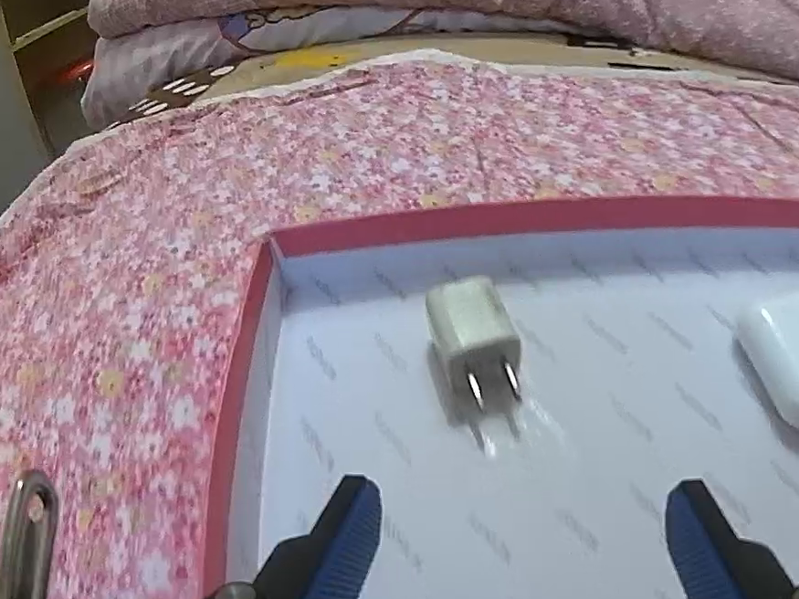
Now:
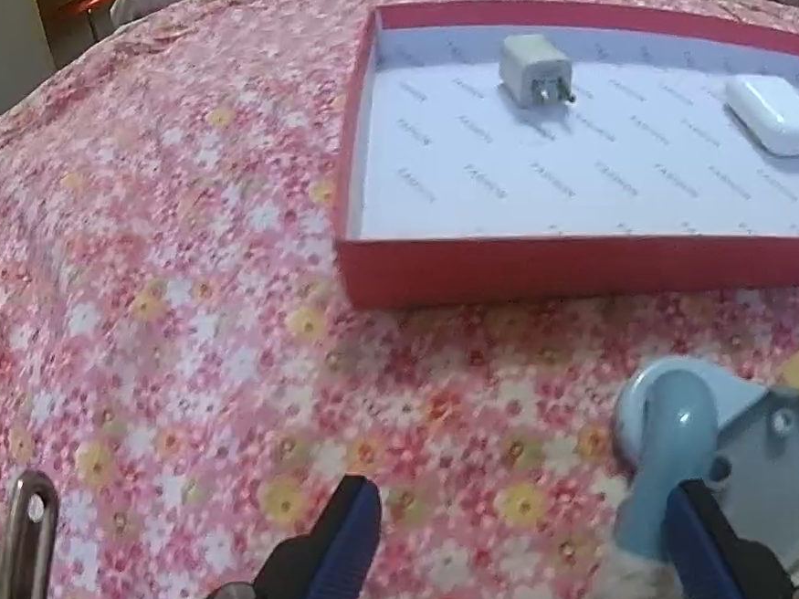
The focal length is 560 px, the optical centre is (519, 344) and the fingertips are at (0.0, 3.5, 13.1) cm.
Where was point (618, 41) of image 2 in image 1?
[598, 245]
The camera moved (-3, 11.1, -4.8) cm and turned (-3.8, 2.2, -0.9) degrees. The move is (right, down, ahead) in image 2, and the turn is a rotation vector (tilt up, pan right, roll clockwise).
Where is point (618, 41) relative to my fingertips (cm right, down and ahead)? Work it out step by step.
Same point in image 1: (598, 245)
Lens distortion: too large to triangulate
Depth by eye ≈ 27.3 cm
Right of the camera ≈ 5.5 cm
Down from the camera ≈ -16.7 cm
Offset = (right, down, depth) - fingertips = (5.5, -16.7, 27.3) - (0.0, 3.5, 13.1) = (5.5, -20.2, 14.2) cm
If I closed now, would that point be between the fingertips? no
